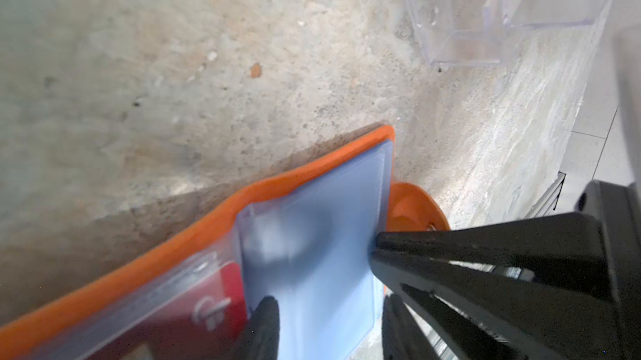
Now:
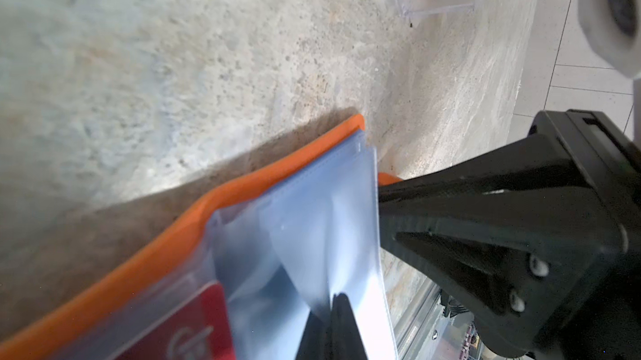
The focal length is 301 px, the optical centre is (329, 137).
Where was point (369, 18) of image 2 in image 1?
[391, 74]
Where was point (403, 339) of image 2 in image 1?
out of view
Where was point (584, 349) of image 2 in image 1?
moved
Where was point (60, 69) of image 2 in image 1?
[113, 169]
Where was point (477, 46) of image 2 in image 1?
[524, 72]
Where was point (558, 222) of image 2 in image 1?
moved
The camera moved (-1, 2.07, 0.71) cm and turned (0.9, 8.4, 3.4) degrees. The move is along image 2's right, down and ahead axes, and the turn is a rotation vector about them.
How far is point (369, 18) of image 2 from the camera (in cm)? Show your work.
Same point in image 1: (391, 74)
Lens distortion: small, but non-square pixels can throw off triangulation
Estimated depth ≈ 11.8 cm
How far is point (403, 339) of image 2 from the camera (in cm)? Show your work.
Same point in image 1: out of view, so can't triangulate
Estimated depth ≈ 25.8 cm
